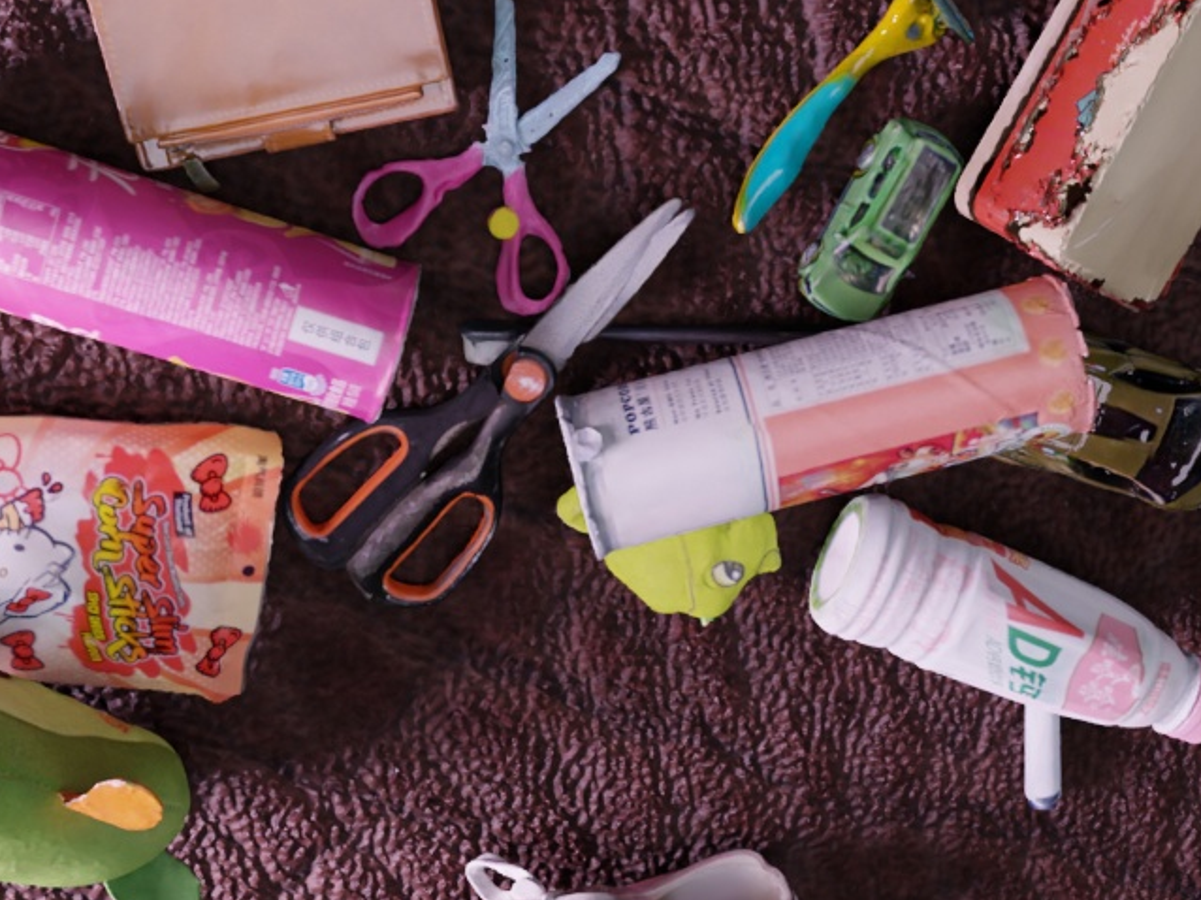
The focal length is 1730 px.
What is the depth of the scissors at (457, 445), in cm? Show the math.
Edge pixels: (282, 505), (693, 216)
Physical size across the view ≈ 21.4 cm
Size in pixels = √((693 − 282)² + (505 − 216)²) = 502 px
Depth = focal length × physical size ÷ size in pixels = 1730 × 21.4 ÷ 502 = 73.7 cm
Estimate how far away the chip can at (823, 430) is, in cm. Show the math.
Edge pixels: (573, 479), (1085, 348)
Physical size across the view ≈ 22.0 cm
Size in pixels = √((1085 − 573)² + (479 − 348)²) = 528 px
Depth = focal length × physical size ÷ size in pixels = 1730 × 22.0 ÷ 528 = 72.1 cm
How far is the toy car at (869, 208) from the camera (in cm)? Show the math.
Edge pixels: (936, 130), (823, 312)
Physical size across the view ≈ 9.3 cm
Size in pixels = √((936 − 823)² + (312 − 130)²) = 214 px
Depth = focal length × physical size ÷ size in pixels = 1730 × 9.3 ÷ 214 = 75.2 cm
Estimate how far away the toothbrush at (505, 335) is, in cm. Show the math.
Edge pixels: (458, 332), (810, 332)
Physical size across the view ≈ 15.5 cm
Size in pixels = 810 − 458 = 352 px
Depth = focal length × physical size ÷ size in pixels = 1730 × 15.5 ÷ 352 = 76.2 cm
